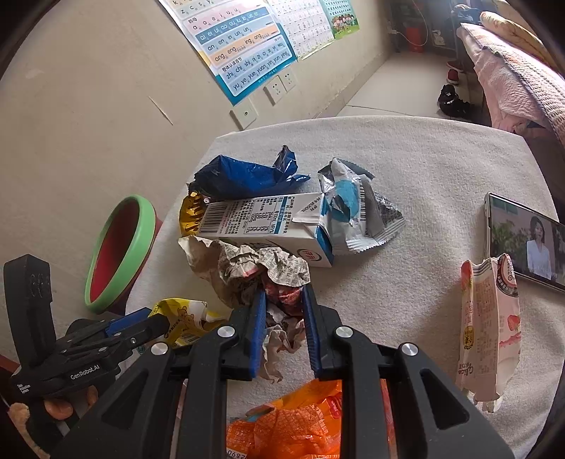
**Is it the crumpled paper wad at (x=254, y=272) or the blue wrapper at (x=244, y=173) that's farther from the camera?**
The blue wrapper.

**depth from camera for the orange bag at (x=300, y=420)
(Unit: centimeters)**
Around 9.4 cm.

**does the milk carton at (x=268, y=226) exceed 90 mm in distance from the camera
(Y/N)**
Y.

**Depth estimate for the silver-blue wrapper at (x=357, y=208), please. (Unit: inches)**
Around 5.9 in.

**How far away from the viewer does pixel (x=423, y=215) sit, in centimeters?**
Around 16.1 cm.

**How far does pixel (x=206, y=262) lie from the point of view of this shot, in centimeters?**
Around 12.3 cm.

